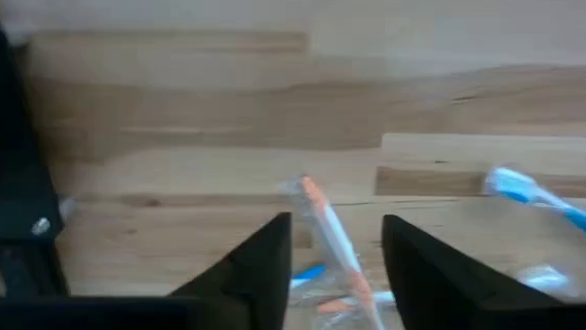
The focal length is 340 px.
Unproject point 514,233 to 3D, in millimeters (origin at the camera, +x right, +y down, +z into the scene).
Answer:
(164, 51, 239)

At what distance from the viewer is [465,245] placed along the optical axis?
24.3 cm

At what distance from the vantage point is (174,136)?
8.22 inches

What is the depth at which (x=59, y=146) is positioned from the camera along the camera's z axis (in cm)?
21.2

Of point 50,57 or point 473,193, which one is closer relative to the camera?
point 50,57

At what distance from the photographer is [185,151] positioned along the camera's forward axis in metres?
0.213

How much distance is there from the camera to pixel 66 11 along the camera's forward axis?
0.594 ft

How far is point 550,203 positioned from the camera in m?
0.228

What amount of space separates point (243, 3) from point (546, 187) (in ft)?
0.753

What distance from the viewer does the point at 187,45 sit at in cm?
18.8

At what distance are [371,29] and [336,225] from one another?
0.423 ft

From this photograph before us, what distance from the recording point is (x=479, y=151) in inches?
8.38

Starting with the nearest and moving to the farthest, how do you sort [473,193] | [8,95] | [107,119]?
[8,95]
[107,119]
[473,193]

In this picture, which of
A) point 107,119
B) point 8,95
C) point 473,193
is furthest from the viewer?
point 473,193

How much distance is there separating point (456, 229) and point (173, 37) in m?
0.224

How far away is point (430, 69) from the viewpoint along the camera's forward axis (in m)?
0.193

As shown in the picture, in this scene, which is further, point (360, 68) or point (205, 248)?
point (205, 248)

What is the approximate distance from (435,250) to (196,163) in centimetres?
17.1

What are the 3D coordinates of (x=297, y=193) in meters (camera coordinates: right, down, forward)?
(0.003, 0.019, 0.225)

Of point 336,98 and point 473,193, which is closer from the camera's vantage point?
point 336,98

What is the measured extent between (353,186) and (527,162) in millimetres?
118

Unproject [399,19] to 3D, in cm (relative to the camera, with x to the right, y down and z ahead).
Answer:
(5.9, -8.0, 18.2)
